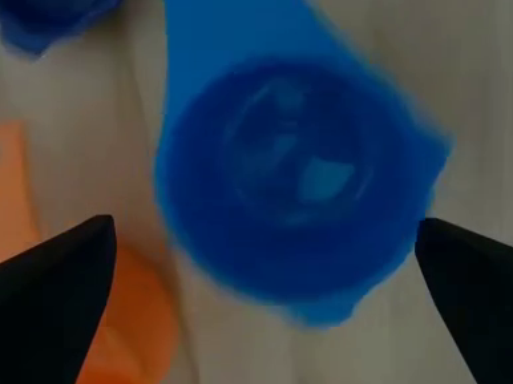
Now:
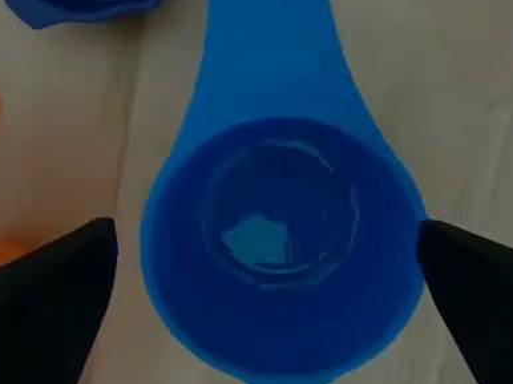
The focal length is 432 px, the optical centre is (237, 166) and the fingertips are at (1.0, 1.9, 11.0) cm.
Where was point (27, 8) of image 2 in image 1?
[20, 43]
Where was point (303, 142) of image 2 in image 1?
[285, 81]
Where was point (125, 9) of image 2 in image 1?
[96, 14]
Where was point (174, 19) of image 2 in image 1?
[146, 4]
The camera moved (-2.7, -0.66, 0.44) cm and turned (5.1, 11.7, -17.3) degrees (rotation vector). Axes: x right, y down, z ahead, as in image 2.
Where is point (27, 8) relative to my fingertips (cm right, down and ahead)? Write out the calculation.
In image 1: (20, 43)
Lens distortion: small
Corrected for the turn = (20, 43) rotated by (-5.1, -11.7, 17.3) degrees = (-46, -7)
Shift in x = -46 - 27 = -73 px
Pixels from centre = -46 - 237 = -283 px
Depth = (focal length * move right - pixels from centre * move ahead) / shift = (432 * (-2.7) - (-283) * 0.44) / (-73) = (-1166.4 - (-124.52)) / (-73) = -1041.88 / (-73) = 14.3 cm
Right of the camera = (x - centre x) * depth / focal length = (27 - 237) * 14.3 / 432 = -7.0 cm
Down from the camera = (y - centre y) * depth / focal length = (8 - 166) * 14.3 / 432 = -5.2 cm
From the fingertips = (right, down, depth) - fingertips = (-7.0, -5.2, 14.3) - (1.0, 1.9, 11.0) = (-8.0, -7.1, 3.3) cm
Would closing now pinch that exact spot? no
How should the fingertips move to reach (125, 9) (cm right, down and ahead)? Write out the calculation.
In image 1: (96, 14)
Lens distortion: small
Corrected for the turn = (96, 14) rotated by (-5.1, -11.7, 17.3) degrees = (49, -5)
Shift in x = 49 - 125 = -76 px
Pixels from centre = 49 - 237 = -188 px
Depth = (focal length * move right - pixels from centre * move ahead) / shift = (432 * (-2.7) - (-188) * 0.44) / (-76) = (-1166.4 - (-82.72)) / (-76) = -1083.68 / (-76) = 14.3 cm
Right of the camera = (x - centre x) * depth / focal length = (125 - 237) * 14.3 / 432 = -3.7 cm
Down from the camera = (y - centre y) * depth / focal length = (9 - 166) * 14.3 / 432 = -5.2 cm
From the fingertips = (right, down, depth) - fingertips = (-3.7, -5.2, 14.3) - (1.0, 1.9, 11.0) = (-4.7, -7.1, 3.3) cm
Would closing now pinch that exact spot? no
